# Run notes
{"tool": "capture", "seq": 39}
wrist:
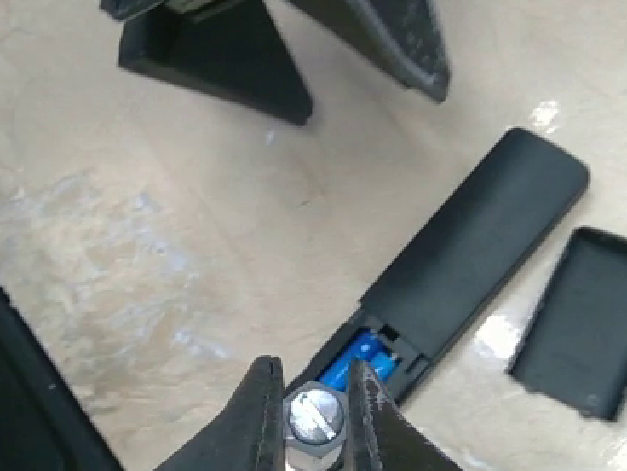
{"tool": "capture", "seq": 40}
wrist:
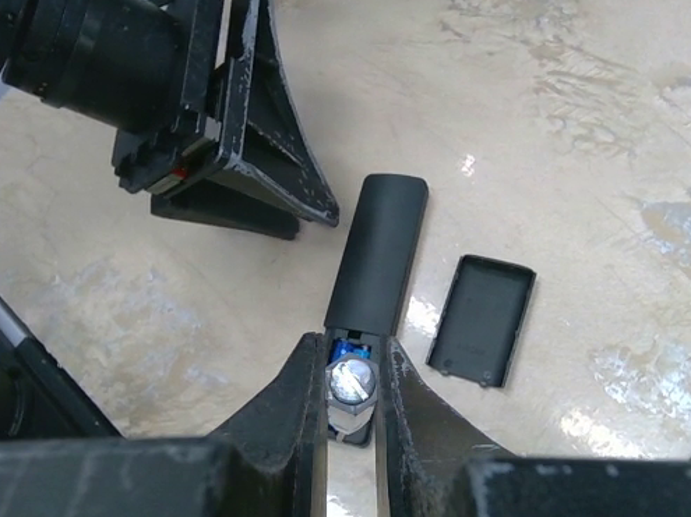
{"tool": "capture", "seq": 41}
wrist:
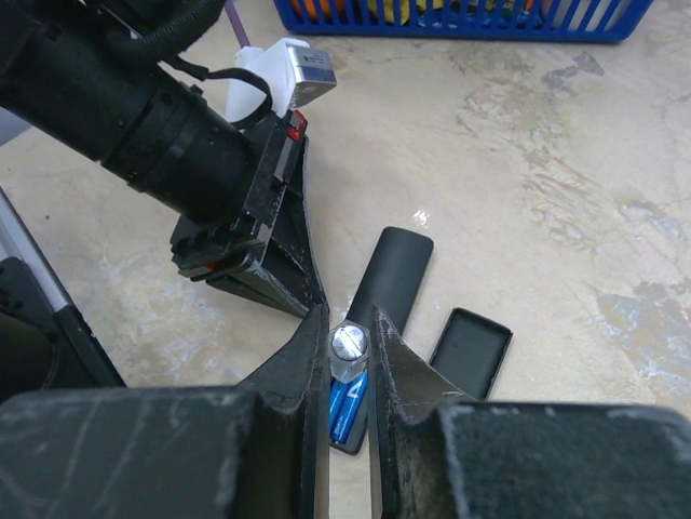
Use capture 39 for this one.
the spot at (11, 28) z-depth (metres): 0.412
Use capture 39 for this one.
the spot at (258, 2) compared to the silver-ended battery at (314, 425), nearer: silver-ended battery at (314, 425)
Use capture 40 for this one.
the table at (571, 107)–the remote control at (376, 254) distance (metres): 0.143
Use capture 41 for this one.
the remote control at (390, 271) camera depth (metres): 0.287
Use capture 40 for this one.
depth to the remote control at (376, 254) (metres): 0.298
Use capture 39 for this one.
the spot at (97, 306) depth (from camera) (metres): 0.306
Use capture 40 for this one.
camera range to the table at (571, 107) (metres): 0.316
